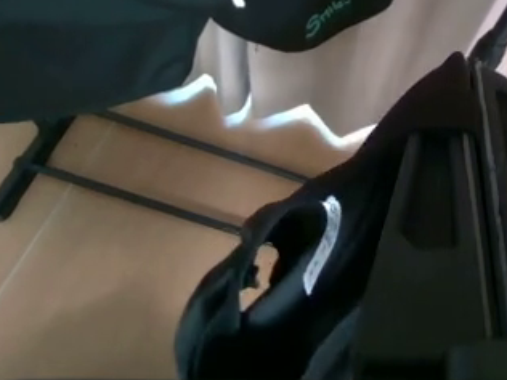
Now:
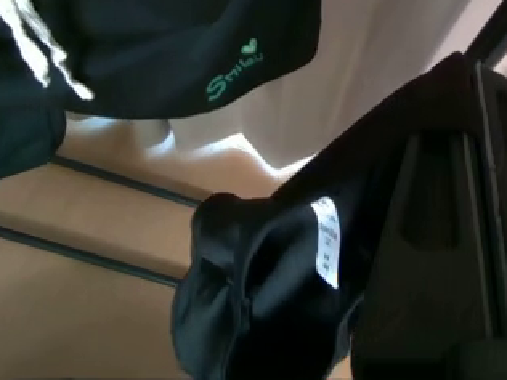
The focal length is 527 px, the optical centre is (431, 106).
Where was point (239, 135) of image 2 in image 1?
[306, 106]
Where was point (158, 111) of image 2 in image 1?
[271, 40]
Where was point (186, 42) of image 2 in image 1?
out of view
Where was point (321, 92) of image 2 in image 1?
[387, 52]
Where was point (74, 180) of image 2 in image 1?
[163, 146]
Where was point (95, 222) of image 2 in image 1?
[182, 182]
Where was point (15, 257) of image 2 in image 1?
[116, 211]
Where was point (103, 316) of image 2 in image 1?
[192, 264]
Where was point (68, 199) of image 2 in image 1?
[158, 162]
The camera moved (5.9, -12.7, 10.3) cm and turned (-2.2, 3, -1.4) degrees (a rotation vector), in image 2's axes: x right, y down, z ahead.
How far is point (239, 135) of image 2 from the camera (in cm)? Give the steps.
Match in image 1: (306, 106)
Lens distortion: small
Without the rotation = (306, 106) rotated by (2.2, -3, 1.4) degrees = (277, 82)
Disparity in y = 82 - 135 = -53 px
Pixels from centre = 82 - 106 = -24 px
Depth = (focal length * move down - pixels from centre * move ahead) / disparity = (527 * (-12.7) - (-24) * 10.3) / (-53) = (-6692.9 - (-247.2)) / (-53) = -6445.7 / (-53) = 121.6 cm
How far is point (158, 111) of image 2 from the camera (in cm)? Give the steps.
Match in image 1: (271, 40)
Lens distortion: small
Without the rotation = (271, 40) rotated by (2.2, -3, 1.4) degrees = (241, 14)
Disparity in y = 14 - 111 = -97 px
Pixels from centre = 14 - 106 = -92 px
Depth = (focal length * move down - pixels from centre * move ahead) / disparity = (527 * (-12.7) - (-92) * 10.3) / (-97) = (-6692.9 - (-947.6)) / (-97) = -5745.3 / (-97) = 59.2 cm
